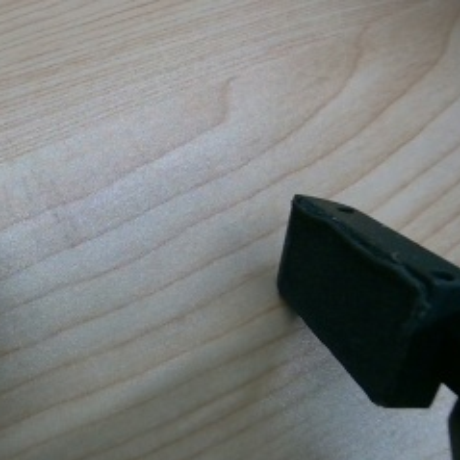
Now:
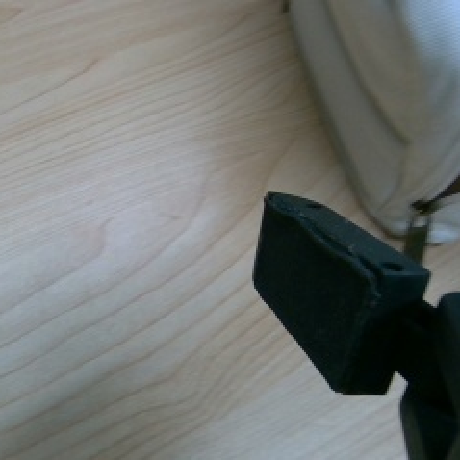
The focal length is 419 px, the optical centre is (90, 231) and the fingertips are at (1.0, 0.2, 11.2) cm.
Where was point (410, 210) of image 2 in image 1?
out of view
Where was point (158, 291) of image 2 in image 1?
[311, 170]
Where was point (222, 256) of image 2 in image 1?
[396, 128]
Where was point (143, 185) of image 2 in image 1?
[274, 37]
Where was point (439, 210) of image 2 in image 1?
out of view
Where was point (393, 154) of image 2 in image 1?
out of view
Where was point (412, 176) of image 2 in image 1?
out of view
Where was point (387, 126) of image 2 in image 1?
out of view
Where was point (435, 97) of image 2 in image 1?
out of view
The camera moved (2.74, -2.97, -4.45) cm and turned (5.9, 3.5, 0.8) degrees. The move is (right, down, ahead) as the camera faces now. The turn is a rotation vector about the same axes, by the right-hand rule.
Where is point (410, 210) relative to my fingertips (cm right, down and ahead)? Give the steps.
In image 1: out of view, so can't triangulate
Estimated depth ≈ 16.8 cm
Right of the camera ≈ 13.0 cm
Down from the camera ≈ -0.8 cm
Offset = (right, down, depth) − fingertips = (13.0, -0.8, 16.8) − (1.0, 0.2, 11.2) = (12.0, -1.0, 5.6) cm
Between the fingers? no
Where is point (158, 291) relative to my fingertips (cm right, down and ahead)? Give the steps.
In image 1: (311, 170)
Lens distortion: small
With the camera's turn undone = (311, 170) rotated by (-5.9, -3.5, -0.8) degrees = (277, 212)
Parallax in x = 277 − 158 = 119 px
Pixels from centre = 277 − 90 = 187 px
Depth = (focal length × move right − pixels from centre × move ahead) ÷ parallax = (419 × 2.74 − 187 × (-4.45)) ÷ 119 = (1148.06 − (-832.15)) ÷ 119 = 1980.21 ÷ 119 = 16.6 cm
Right of the camera = (x − centre x) × depth ÷ focal length = (158 − 90) × 16.6 ÷ 419 = 2.7 cm
Down from the camera = (y − centre y) × depth ÷ focal length = (291 − 231) × 16.6 ÷ 419 = 2.4 cm
Offset = (right, down, depth) − fingertips = (2.7, 2.4, 16.6) − (1.0, 0.2, 11.2) = (1.7, 2.2, 5.4) cm
Between the fingers? no
